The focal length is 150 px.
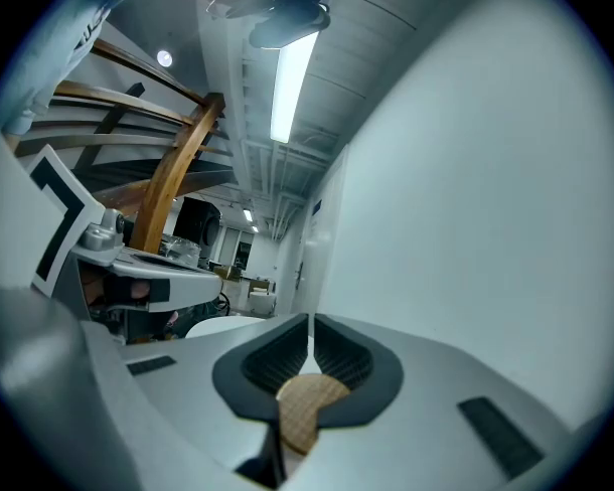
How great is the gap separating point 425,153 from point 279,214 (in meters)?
2.419

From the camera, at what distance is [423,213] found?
1.022 feet

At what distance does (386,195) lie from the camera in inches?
17.93

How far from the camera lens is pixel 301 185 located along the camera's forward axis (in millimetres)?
1826

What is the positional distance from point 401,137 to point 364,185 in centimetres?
23.5

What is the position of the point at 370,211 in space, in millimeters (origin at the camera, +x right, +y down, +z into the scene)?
(232, -123, 523)

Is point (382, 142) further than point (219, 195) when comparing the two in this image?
No

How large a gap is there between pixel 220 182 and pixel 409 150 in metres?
2.041

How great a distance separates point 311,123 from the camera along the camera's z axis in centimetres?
111.0

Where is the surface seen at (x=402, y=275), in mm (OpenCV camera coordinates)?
(241, 77, 348)

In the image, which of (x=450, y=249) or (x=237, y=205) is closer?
(x=450, y=249)

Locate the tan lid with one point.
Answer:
[302,407]

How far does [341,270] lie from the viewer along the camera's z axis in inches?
25.88

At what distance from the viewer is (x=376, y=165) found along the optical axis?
1.714ft

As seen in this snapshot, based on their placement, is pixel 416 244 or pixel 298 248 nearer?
pixel 416 244

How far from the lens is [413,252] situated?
32.7 centimetres

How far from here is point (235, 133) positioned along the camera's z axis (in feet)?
4.008

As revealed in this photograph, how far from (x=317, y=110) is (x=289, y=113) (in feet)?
1.054
